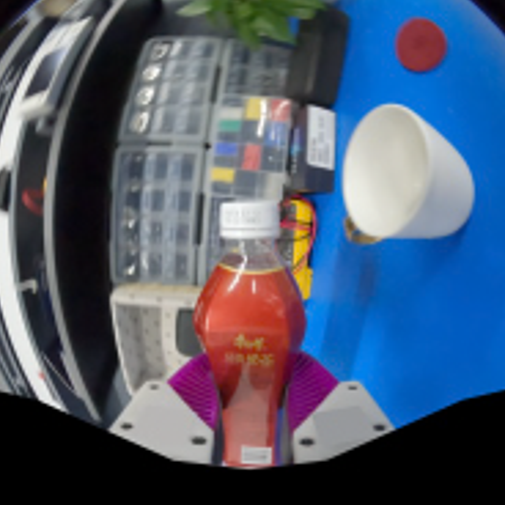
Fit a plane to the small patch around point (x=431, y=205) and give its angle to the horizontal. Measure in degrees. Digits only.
84

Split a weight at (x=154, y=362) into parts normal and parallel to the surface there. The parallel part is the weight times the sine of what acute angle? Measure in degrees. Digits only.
89

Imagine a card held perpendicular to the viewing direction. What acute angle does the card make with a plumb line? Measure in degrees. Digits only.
12

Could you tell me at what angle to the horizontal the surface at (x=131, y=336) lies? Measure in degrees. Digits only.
15

